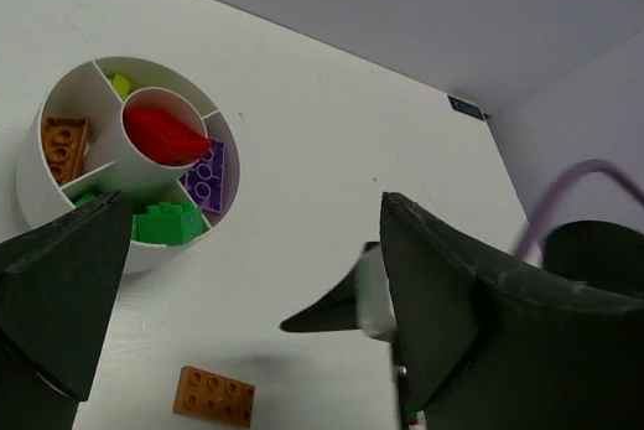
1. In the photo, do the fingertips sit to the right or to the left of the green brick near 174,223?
right
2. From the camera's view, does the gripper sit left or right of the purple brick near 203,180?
right
